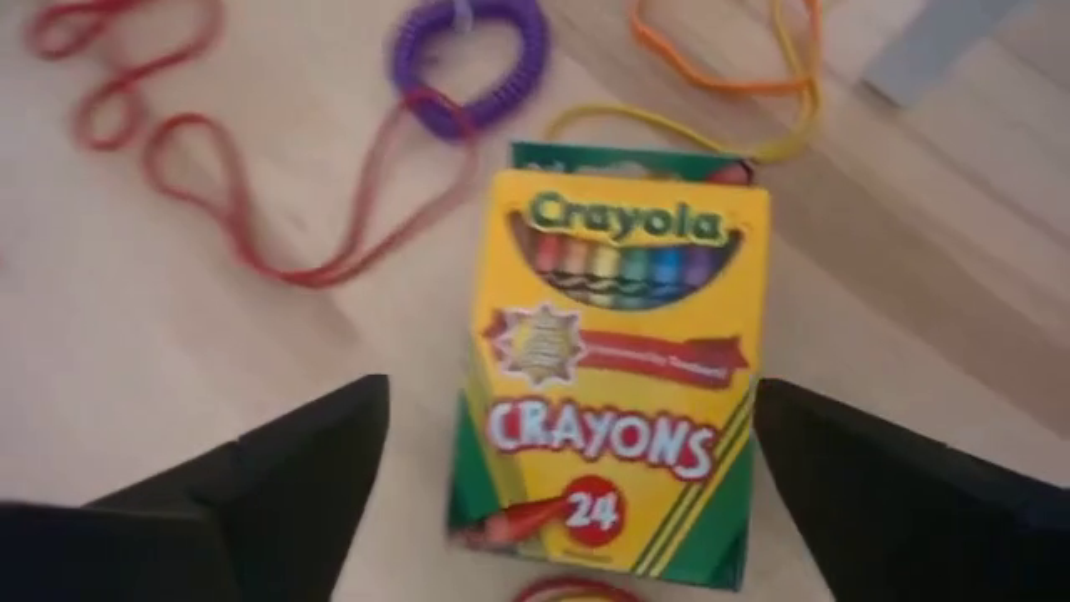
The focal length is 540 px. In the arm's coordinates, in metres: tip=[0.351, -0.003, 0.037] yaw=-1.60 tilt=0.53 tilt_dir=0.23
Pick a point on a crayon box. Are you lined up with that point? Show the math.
Crayon box: pixel (619, 385)
Where the gripper would land: (588, 396)
Offset right in the picture ~ 0.008 m
Offset up in the picture ~ 0.002 m
Picture right, in the arm's axes = (cos(yaw), sin(yaw)) = (cos(-1.60), sin(-1.60)) = (-0.029, -1.000)
Picture up, in the arm's axes = (-sin(yaw), cos(yaw)) = (1.000, -0.029)
Move = offset right * picture right + offset up * picture up = 0.008 * (-0.029, -1.000) + 0.002 * (1.000, -0.029) = (0.002, -0.008) m
New position = tip + move = (0.351, -0.003) + (0.002, -0.008) = (0.353, -0.011) m
Distance to move = sqrt(0.002**2 + (-0.008)**2) = 0.008 m
Lined up (within 0.02 m)? 0.008 < 0.02, so yes
